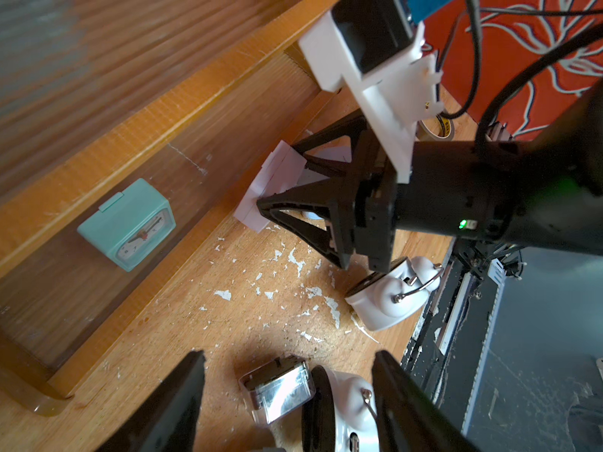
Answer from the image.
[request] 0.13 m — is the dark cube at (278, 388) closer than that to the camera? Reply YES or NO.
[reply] NO
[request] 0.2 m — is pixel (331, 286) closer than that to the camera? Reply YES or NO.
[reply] NO
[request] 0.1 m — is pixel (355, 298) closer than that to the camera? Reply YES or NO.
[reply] NO
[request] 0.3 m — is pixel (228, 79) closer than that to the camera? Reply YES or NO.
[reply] YES
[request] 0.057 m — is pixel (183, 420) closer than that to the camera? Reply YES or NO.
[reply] NO
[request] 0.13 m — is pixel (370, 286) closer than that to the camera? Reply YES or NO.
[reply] NO
